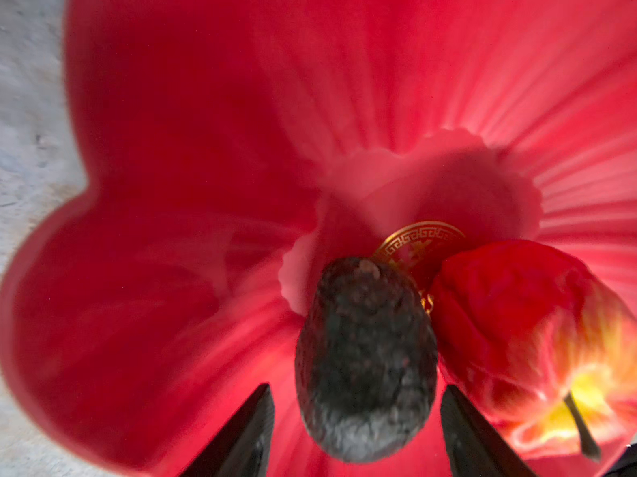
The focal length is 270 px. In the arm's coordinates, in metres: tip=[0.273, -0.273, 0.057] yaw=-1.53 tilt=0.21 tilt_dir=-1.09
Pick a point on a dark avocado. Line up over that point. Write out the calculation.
Dark avocado: at (365, 361)
Spot straight below the gripper: (357, 393)
Gap right in the image ≈ 0.003 m
Gap up in the image ≈ 0.015 m
Image right, in the arm's axes = (cos(yaw), sin(yaw)) = (cos(-1.53), sin(-1.53)) = (0.041, -0.999)
Image up, in the arm's axes = (-sin(yaw), cos(yaw)) = (0.999, 0.041)
Move = gap right × image right + gap up × image up = 0.003 × (0.041, -0.999) + 0.015 × (0.999, 0.041) = (0.015, -0.002) m
Goal = tip + move = (0.273, -0.273) + (0.015, -0.002) = (0.288, -0.275) m
Length of the move = √(0.015² + (-0.002)²) = 0.015 m
Lined up to begin with (within 0.02 m)? 0.015 < 0.02, so yes
